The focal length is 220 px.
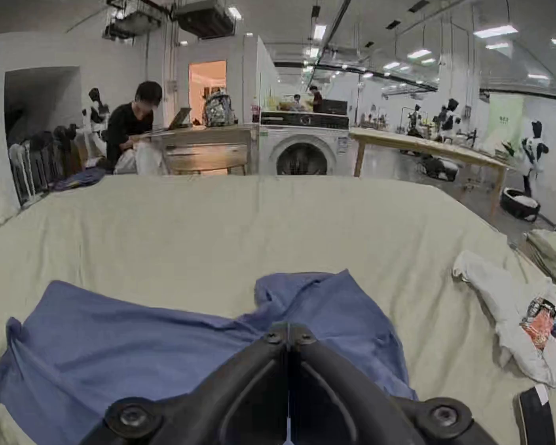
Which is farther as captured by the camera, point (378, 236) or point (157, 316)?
point (378, 236)

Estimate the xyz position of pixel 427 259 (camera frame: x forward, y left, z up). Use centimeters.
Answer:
(42.6, -33.2, -8.2)

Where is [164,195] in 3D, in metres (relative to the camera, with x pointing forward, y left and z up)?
(0.740, 0.407, 0.096)

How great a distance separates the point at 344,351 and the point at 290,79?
8.519 metres

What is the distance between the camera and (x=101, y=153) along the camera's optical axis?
2.975 metres

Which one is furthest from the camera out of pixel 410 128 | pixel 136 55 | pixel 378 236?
pixel 410 128

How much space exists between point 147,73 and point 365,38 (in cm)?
698.9

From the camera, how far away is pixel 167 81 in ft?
15.882

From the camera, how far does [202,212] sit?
62.2 centimetres

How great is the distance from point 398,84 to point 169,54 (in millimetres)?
7207

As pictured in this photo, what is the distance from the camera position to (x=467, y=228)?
21.87 inches

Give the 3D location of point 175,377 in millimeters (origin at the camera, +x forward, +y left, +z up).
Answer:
(225, 133, -197)

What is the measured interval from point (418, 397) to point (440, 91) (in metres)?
7.400

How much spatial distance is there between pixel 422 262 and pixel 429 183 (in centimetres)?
394.7

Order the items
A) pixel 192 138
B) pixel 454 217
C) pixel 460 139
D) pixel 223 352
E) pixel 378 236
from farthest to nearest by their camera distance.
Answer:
pixel 460 139 > pixel 192 138 > pixel 454 217 > pixel 378 236 > pixel 223 352

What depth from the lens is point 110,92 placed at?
3.746 m

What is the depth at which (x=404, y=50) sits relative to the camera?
218.81 inches

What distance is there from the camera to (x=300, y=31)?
19.203 ft

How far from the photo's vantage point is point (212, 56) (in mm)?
5016

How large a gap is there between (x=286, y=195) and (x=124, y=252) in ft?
1.674

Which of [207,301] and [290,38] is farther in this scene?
[290,38]

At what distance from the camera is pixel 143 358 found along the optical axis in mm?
239

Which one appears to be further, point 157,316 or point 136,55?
point 136,55
